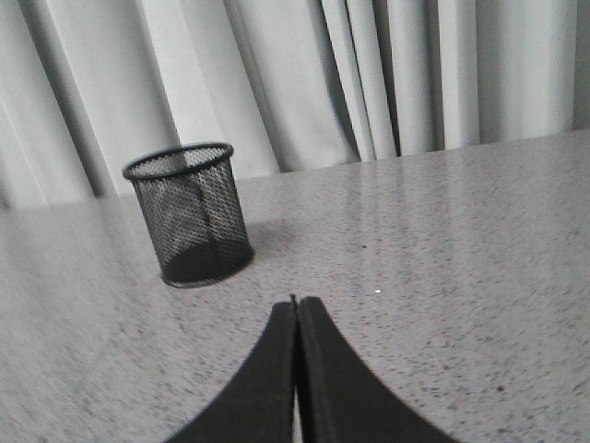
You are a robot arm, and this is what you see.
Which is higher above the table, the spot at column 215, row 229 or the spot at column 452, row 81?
It's the spot at column 452, row 81.
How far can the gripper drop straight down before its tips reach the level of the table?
The tips are 0.098 meters up.
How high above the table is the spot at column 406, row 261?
Its height is 0.000 meters.
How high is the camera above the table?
The camera is at 0.169 meters.
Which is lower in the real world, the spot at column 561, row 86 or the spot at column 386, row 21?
It's the spot at column 561, row 86.
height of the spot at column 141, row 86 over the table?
It's 0.143 meters up.
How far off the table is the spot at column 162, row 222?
It's 0.056 meters up.
